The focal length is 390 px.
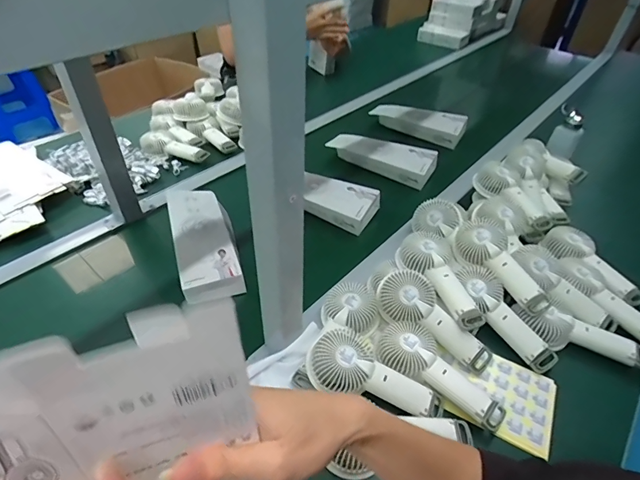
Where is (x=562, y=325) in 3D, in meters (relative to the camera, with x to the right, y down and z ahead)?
(0.352, 0.124, 0.565)

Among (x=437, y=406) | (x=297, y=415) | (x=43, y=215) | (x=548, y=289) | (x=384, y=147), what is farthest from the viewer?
(x=384, y=147)

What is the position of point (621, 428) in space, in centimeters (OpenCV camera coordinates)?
(41.5, 25.9, 53.6)

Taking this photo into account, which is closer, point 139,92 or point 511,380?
point 511,380

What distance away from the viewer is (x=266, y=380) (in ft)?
1.726

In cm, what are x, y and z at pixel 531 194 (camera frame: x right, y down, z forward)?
(41.0, -8.8, 75.7)

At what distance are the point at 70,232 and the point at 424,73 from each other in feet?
5.232

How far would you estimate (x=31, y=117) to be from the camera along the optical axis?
212.8 cm

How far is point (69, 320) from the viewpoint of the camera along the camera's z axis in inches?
28.91

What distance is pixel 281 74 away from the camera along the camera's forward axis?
296 millimetres

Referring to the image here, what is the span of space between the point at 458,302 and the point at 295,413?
1.209 feet

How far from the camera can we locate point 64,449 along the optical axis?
0.196m

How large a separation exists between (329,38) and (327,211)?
724 mm

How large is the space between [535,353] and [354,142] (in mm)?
567

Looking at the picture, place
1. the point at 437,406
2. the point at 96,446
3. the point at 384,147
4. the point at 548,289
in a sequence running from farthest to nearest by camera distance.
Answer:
the point at 384,147 > the point at 548,289 > the point at 437,406 > the point at 96,446

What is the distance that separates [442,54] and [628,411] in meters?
1.432

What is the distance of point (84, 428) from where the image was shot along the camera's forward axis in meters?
0.192

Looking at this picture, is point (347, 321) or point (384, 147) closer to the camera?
point (347, 321)

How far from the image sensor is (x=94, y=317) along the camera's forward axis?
0.764m

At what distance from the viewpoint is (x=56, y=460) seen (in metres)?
0.196

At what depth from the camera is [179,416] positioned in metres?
0.213

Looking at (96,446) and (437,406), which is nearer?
(96,446)

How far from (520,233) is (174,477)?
0.683 meters
